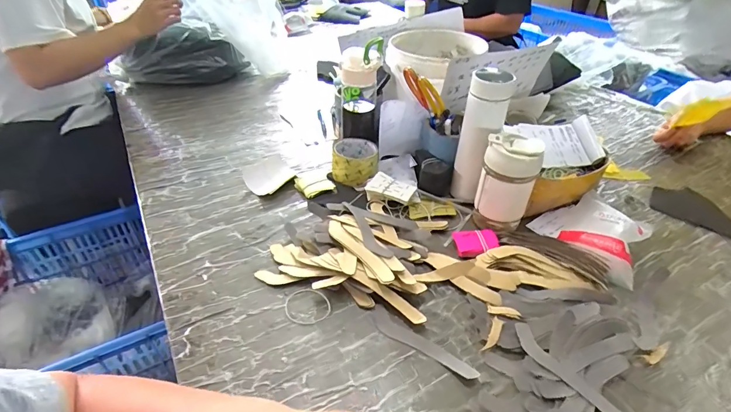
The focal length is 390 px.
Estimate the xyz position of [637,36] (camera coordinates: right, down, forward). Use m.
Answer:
(1.490, -0.927, 2.112)

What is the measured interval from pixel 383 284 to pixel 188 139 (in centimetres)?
62.0

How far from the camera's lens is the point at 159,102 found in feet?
3.41

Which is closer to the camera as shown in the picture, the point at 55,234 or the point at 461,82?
the point at 461,82

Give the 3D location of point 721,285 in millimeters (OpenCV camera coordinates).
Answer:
(518, 116, 561)

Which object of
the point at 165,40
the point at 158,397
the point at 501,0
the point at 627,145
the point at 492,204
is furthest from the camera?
the point at 501,0

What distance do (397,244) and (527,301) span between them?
198mm

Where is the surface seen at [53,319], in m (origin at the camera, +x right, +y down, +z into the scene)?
(-0.733, 0.266, 0.906)

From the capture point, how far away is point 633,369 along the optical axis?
1.500 feet

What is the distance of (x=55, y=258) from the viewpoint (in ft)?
3.10

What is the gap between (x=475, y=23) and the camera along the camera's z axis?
134.4 cm

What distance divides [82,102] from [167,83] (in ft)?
0.74

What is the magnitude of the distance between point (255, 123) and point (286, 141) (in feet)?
0.42

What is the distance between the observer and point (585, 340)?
47.0 centimetres

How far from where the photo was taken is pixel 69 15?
1048mm

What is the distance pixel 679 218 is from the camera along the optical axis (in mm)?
681

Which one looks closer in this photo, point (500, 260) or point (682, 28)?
point (500, 260)

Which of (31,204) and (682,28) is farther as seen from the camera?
(682,28)

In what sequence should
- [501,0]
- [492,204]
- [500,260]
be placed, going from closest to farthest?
[500,260] < [492,204] < [501,0]

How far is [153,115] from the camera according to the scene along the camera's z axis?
99.4 cm

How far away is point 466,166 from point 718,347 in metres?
0.41

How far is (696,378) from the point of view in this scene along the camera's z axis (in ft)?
1.49

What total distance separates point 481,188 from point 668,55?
1.96 metres
